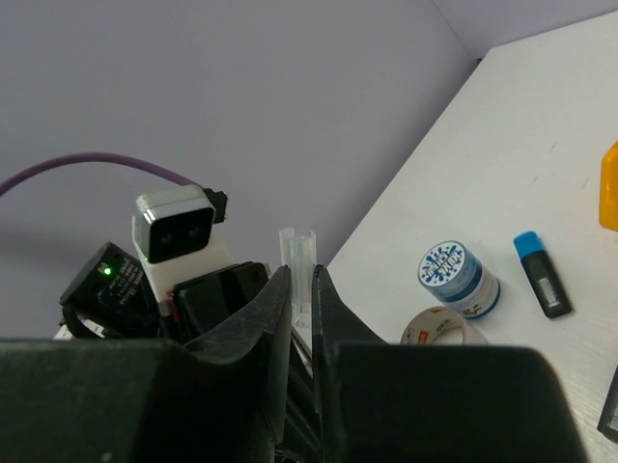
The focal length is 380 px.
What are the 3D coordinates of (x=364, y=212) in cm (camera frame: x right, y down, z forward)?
(10.0, -3.4, 80.7)

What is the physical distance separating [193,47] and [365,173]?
39.6 centimetres

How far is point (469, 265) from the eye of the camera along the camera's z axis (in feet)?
1.312

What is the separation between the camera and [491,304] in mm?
417

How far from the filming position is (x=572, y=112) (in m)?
0.508

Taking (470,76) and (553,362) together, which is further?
(470,76)

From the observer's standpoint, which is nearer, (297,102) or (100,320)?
(100,320)

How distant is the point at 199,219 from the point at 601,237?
15.19 inches

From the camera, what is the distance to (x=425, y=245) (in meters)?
0.568

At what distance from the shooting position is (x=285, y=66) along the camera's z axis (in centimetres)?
69.5

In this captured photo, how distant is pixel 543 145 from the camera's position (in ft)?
1.679

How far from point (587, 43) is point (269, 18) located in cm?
51.3

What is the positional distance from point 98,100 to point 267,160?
291 millimetres

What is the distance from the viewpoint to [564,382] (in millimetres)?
324

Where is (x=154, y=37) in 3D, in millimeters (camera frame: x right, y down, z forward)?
(-262, -310, 606)

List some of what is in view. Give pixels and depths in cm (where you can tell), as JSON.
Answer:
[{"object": "clear pen cap", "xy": [299, 253]}, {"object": "grey tape ring", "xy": [442, 328]}, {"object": "blue highlighter", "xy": [541, 273], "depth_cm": 38.6}]

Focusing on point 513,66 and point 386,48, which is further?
point 386,48

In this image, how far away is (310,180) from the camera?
75.2 centimetres
